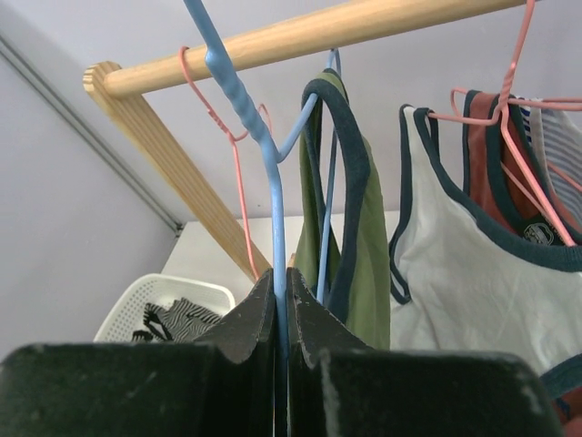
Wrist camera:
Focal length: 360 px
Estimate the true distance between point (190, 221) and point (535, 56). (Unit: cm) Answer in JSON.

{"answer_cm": 95.0}

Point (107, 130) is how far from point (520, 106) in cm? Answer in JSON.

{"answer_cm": 90.5}

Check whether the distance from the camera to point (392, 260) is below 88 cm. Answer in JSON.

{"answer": true}

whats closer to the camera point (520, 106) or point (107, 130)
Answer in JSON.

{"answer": "point (520, 106)"}

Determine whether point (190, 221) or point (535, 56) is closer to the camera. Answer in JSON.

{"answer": "point (535, 56)"}

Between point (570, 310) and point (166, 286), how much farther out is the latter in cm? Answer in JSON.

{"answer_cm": 67.0}

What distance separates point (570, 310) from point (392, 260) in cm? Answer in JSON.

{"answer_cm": 30.5}

